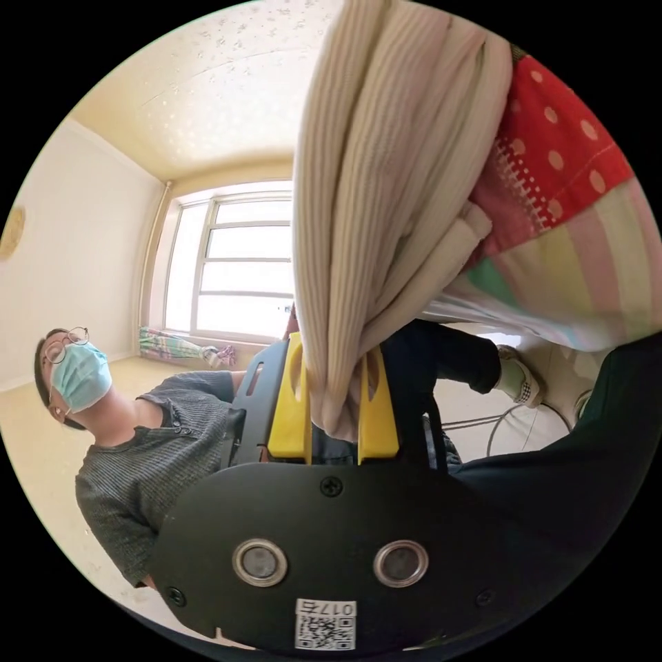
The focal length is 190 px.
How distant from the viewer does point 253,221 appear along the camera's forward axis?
2.257 metres

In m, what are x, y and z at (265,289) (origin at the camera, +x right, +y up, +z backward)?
(-0.859, 0.626, -2.367)

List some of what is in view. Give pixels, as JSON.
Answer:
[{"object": "window", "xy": [233, 275]}, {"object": "patchwork quilt", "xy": [564, 227]}, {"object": "white pants", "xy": [372, 207]}]

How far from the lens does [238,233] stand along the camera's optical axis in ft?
7.551

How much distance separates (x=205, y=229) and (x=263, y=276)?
1.285 metres

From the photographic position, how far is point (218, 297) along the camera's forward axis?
7.848ft

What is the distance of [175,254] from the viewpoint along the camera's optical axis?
2341mm

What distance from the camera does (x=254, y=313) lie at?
2400 millimetres

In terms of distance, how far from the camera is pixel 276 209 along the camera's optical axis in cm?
224.2

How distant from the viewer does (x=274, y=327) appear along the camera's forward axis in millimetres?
2387

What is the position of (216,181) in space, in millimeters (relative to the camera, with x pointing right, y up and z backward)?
(-1649, 2234, -1930)

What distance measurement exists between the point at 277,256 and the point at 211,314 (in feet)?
4.070

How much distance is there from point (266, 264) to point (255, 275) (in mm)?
205

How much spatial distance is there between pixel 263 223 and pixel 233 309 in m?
1.233

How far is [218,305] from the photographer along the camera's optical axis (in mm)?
2406
